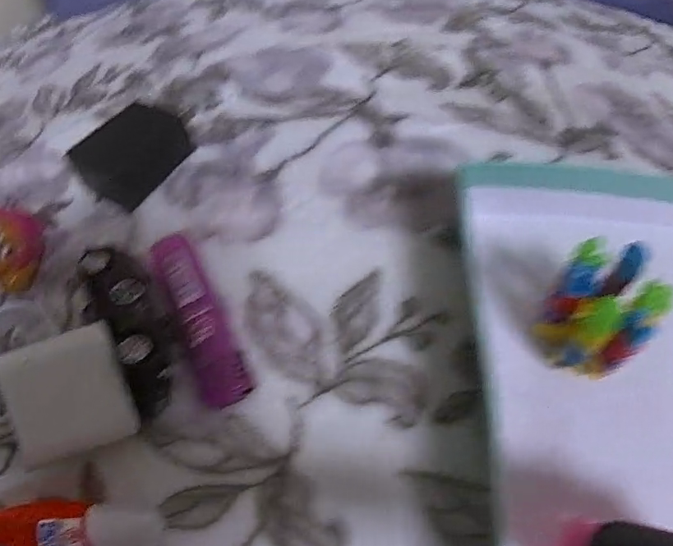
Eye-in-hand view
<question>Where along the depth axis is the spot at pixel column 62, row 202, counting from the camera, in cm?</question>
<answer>24.3 centimetres</answer>
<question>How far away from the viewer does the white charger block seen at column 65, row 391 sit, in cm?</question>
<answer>14.4 centimetres</answer>
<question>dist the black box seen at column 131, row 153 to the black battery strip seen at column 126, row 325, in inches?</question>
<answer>3.8 inches</answer>
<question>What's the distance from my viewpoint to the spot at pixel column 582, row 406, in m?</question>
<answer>0.166 metres</answer>
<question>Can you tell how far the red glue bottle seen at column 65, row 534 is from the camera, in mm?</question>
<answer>131 millimetres</answer>
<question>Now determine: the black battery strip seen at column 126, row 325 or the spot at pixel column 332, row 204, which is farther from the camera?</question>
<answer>The spot at pixel column 332, row 204</answer>
